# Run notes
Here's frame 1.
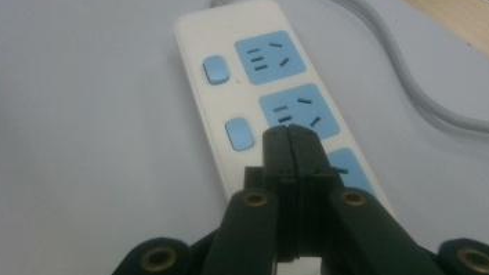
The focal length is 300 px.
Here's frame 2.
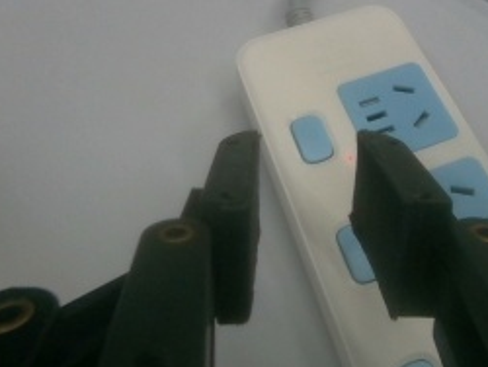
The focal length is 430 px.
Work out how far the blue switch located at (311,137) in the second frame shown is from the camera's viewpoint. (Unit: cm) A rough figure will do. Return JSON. {"result_cm": 15}
